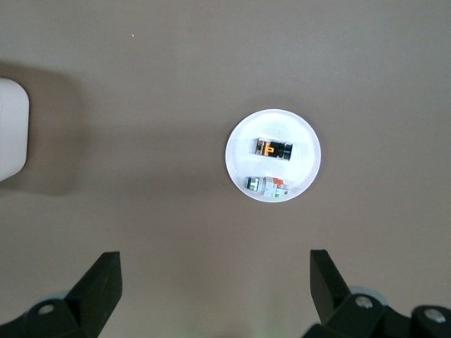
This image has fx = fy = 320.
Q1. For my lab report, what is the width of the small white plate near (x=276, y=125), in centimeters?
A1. 18.5 cm wide.

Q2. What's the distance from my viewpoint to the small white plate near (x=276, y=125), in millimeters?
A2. Approximately 630 mm.

